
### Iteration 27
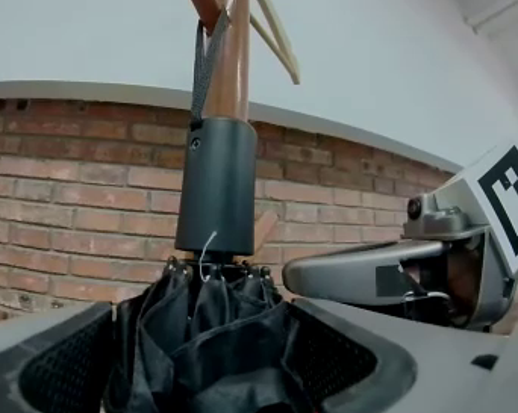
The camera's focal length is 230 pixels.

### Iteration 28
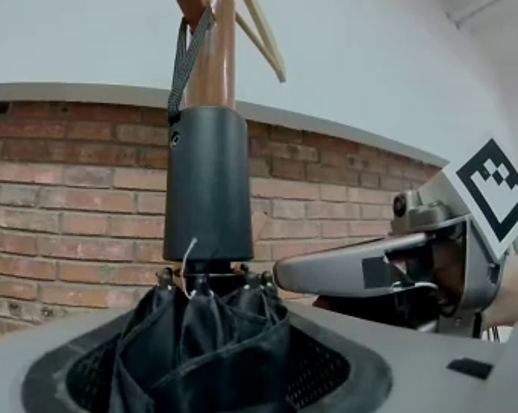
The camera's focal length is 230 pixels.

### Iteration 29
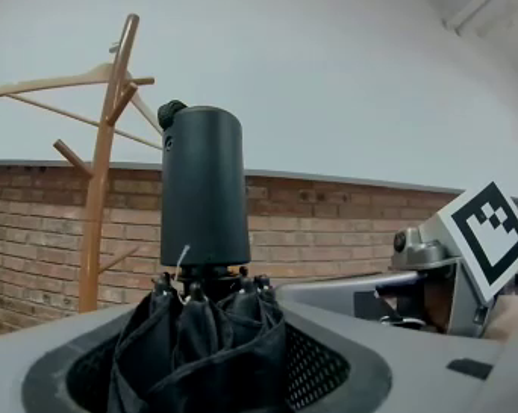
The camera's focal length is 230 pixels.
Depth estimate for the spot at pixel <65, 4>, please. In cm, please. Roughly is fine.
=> 58 cm.
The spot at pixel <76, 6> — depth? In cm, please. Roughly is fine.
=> 60 cm.
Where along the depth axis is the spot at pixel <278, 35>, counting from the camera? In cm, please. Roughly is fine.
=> 82 cm.
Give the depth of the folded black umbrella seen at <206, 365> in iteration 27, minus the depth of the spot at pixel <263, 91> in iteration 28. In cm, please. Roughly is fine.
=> -41 cm.
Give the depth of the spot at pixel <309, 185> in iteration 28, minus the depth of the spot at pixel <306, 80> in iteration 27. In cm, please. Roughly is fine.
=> 19 cm.
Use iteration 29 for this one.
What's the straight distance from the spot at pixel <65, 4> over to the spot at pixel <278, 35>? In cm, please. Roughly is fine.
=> 101 cm.
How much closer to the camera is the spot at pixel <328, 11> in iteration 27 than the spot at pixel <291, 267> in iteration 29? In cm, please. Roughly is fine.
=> 32 cm.
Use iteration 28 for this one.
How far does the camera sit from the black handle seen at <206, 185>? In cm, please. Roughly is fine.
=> 10 cm.
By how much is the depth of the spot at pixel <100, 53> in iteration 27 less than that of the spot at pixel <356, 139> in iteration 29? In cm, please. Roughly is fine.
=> 52 cm.
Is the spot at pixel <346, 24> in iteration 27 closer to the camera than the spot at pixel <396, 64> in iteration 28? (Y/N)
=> Y.
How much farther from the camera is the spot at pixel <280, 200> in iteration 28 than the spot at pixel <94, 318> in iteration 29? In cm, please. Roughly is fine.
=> 59 cm.
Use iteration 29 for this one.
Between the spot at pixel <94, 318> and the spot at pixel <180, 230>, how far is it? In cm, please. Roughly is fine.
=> 5 cm.
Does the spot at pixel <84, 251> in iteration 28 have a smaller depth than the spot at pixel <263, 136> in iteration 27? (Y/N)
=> Y.
